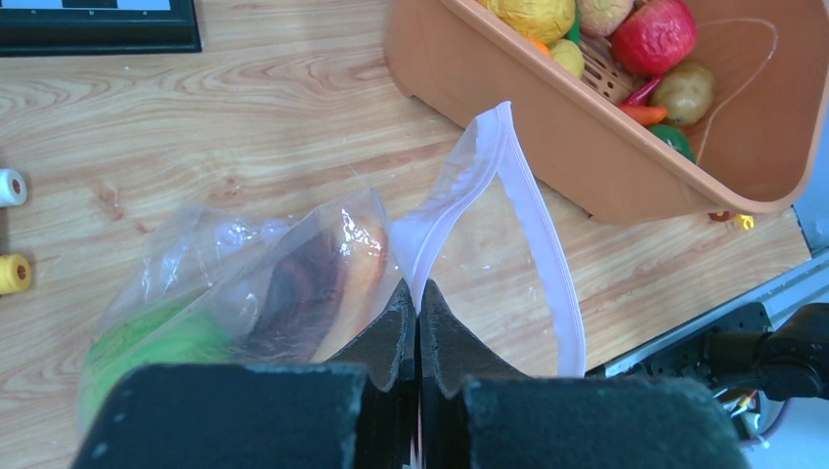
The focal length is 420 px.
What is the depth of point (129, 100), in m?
0.350
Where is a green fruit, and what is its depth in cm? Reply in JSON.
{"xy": [194, 342], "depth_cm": 28.0}
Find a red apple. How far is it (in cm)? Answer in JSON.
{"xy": [654, 38], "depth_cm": 43.4}
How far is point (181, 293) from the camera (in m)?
0.337
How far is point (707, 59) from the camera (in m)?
0.478
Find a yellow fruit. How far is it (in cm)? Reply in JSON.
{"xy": [547, 28], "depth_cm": 36.8}
